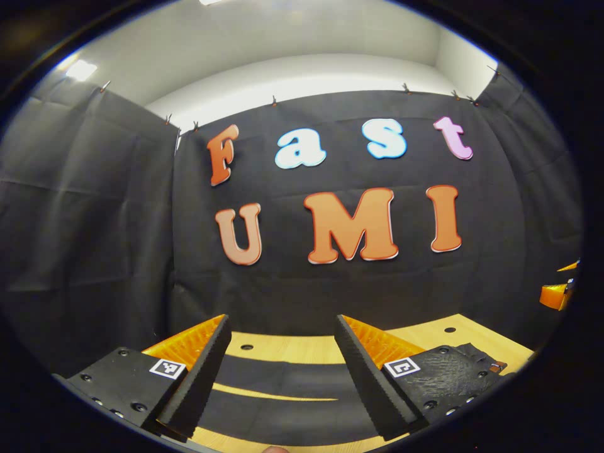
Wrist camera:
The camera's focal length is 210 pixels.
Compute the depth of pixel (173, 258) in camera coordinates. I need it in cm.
about 97.3 cm
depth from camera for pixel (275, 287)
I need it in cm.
about 91.4 cm
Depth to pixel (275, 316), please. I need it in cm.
about 90.4 cm
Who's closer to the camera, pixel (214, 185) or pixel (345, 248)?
pixel (345, 248)
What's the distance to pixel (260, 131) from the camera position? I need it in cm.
about 97.7 cm
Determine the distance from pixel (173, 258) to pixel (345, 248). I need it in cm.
about 93.1 cm
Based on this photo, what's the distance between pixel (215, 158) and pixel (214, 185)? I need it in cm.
about 18.8 cm
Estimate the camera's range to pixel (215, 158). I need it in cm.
about 103.1 cm
